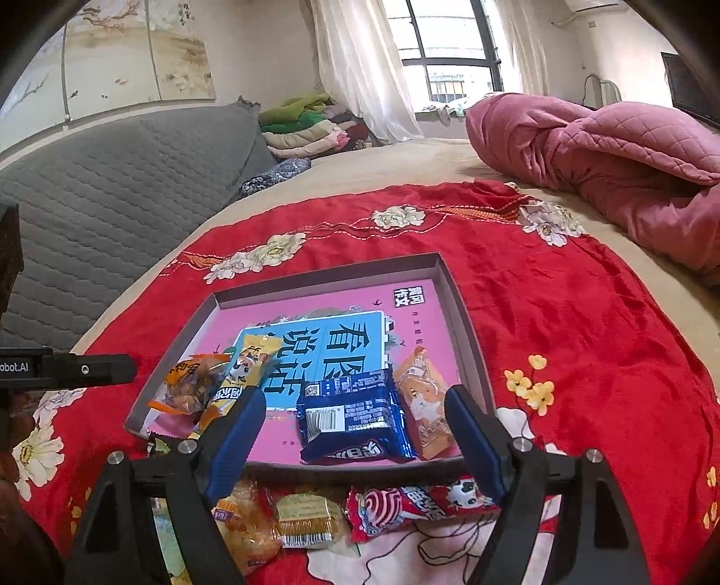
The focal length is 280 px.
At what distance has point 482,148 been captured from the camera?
23.86 inches

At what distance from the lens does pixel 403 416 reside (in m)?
0.166

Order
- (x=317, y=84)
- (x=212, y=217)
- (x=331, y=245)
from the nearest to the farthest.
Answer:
(x=331, y=245) → (x=212, y=217) → (x=317, y=84)

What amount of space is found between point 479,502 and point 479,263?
264 millimetres

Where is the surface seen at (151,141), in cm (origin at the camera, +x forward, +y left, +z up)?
(66.0, 76.9, 64.9)

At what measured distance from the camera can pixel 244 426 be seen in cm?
8.8

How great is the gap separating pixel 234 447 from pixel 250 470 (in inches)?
3.35

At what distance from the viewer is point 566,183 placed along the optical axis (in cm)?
47.2

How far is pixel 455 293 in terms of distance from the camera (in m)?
0.233

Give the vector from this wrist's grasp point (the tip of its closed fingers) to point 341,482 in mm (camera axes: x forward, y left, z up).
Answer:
(5, 10, -57)

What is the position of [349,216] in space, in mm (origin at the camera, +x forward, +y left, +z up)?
(506, 14, 188)

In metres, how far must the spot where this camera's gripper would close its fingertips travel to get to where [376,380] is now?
0.059

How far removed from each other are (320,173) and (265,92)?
1.431m

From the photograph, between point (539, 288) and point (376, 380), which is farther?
point (539, 288)

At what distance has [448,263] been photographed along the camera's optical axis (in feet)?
1.047

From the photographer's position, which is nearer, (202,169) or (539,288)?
(539,288)

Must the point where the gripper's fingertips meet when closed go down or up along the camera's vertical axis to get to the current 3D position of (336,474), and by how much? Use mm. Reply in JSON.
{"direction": "down", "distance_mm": 49}

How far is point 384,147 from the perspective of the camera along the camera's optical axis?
4.567 ft

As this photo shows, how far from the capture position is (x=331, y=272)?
31.6 cm

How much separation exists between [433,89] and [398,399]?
3648mm

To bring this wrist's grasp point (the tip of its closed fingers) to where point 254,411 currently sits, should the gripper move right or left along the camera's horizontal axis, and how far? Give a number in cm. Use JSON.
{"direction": "left", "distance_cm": 4.2}

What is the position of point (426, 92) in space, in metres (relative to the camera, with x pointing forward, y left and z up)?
(2.360, -0.809, 2.589)

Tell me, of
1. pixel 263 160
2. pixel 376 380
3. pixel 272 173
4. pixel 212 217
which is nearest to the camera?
pixel 376 380

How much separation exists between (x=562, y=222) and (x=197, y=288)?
638mm

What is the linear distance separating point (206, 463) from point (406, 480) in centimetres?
10.6

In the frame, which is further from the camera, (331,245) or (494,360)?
(331,245)

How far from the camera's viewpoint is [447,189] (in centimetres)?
46.6
